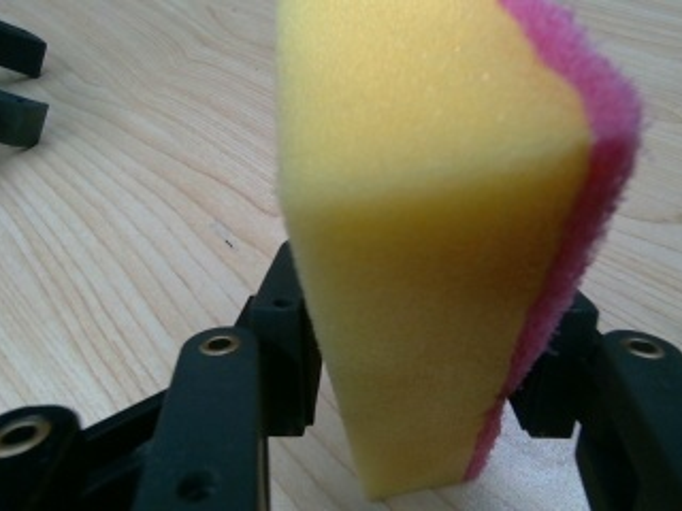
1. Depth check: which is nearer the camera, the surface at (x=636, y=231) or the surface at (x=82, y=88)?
the surface at (x=636, y=231)
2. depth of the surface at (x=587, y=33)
around 24.4 cm
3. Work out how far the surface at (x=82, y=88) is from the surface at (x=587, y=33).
around 28.2 cm
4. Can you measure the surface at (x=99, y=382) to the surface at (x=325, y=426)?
around 7.4 cm
